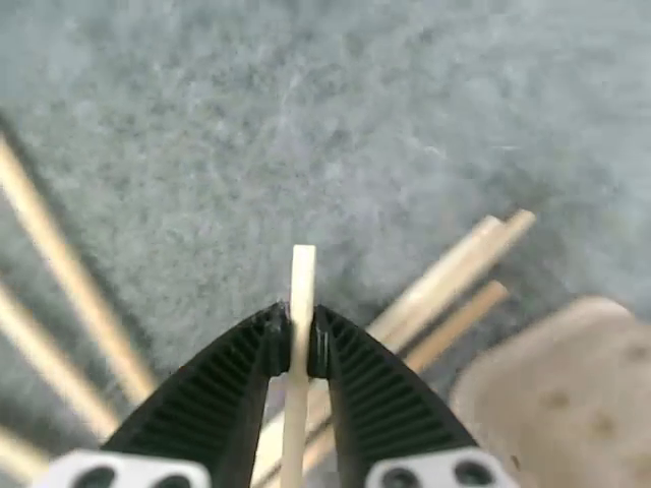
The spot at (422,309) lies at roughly 140 millimeters from the camera.
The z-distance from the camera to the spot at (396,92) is 133 millimeters.
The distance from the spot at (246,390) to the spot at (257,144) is 67 millimeters.
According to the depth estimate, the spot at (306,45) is 127 millimeters from the camera.
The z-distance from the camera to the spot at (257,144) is 129 millimeters.
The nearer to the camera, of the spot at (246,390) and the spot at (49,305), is the spot at (246,390).
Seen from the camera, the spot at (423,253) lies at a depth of 142 millimeters.
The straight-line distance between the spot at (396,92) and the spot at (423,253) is 49 millimeters.
